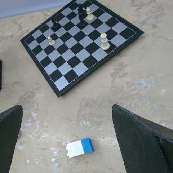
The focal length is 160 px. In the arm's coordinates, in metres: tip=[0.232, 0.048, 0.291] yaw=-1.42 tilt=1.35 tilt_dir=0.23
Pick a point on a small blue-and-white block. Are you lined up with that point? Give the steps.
Small blue-and-white block: at (80, 148)
Spot straight below the gripper: (105, 153)
Error right in the picture ~ -0.053 m
Error up in the picture ~ 0.012 m
Picture right, in the arm's axes = (cos(yaw), sin(yaw)) = (cos(-1.42), sin(-1.42)) = (0.150, -0.989)
Picture up, in the arm's axes = (-sin(yaw), cos(yaw)) = (0.989, 0.150)
Move = error right * picture right + error up * picture up = -0.053 * (0.150, -0.989) + 0.012 * (0.989, 0.150) = (0.004, 0.054) m
Target = tip + move = (0.232, 0.048) + (0.004, 0.054) = (0.236, 0.102) m
Length of the move = sqrt(0.004**2 + 0.054**2) = 0.054 m
Lined up (within 0.02 m)? 0.054 >= 0.02, so no
